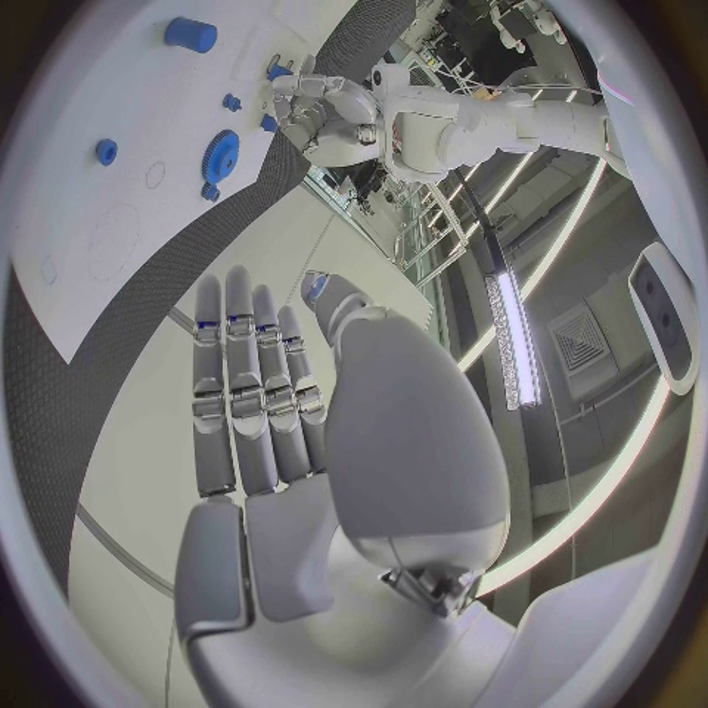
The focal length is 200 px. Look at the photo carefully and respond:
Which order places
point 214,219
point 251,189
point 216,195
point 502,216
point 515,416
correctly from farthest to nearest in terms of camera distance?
point 502,216
point 515,416
point 251,189
point 214,219
point 216,195

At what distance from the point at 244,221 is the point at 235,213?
8.2 cm

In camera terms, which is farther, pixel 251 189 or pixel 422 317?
pixel 422 317

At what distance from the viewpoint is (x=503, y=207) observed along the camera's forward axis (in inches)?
101.23

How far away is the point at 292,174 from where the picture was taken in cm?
53.0

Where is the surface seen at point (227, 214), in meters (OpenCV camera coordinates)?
(-0.238, -0.222, 0.320)

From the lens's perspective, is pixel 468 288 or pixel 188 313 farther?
pixel 468 288

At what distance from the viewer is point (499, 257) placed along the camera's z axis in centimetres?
55.6

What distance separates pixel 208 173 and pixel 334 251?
113.7cm

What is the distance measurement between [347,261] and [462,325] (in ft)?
6.658

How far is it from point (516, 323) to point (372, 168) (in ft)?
5.782

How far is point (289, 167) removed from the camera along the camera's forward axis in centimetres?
46.1

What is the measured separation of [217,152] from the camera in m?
0.163

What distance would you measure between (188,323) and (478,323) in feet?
9.338

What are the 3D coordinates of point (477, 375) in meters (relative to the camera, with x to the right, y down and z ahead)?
(1.546, 0.209, 2.090)

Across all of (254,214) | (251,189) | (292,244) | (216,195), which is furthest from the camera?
(292,244)

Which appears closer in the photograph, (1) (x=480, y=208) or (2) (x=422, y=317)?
(1) (x=480, y=208)

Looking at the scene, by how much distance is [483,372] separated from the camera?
2.082 metres

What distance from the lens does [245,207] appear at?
0.377 m

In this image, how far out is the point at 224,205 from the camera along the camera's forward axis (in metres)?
0.287

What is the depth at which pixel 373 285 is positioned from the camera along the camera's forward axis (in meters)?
1.302

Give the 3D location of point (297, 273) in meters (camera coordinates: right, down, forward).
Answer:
(-0.327, -0.416, 1.237)

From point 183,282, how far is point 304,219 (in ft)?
3.516
